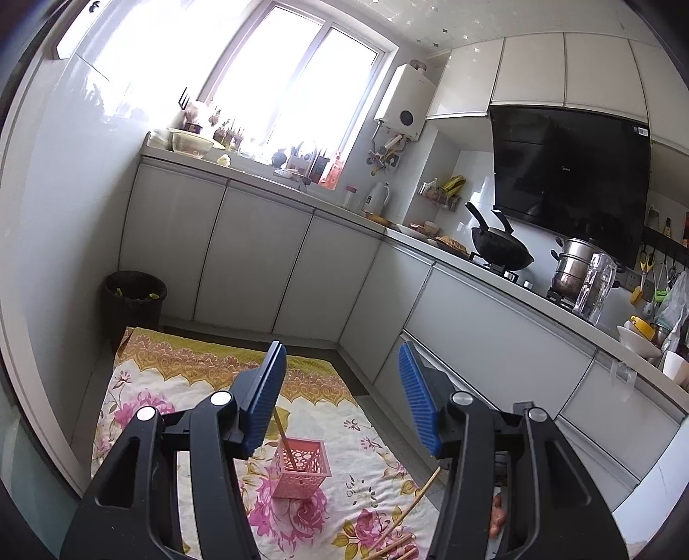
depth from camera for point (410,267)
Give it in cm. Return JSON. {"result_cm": 117.3}
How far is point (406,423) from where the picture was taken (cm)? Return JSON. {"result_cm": 99.9}
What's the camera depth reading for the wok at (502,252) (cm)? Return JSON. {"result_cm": 98.5}
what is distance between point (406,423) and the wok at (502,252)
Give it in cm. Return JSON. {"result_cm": 83.5}
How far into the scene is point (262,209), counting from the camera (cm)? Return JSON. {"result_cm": 104.9}
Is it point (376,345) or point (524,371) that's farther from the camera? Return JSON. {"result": "point (376,345)"}
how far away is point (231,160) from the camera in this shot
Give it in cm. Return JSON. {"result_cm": 136.6}
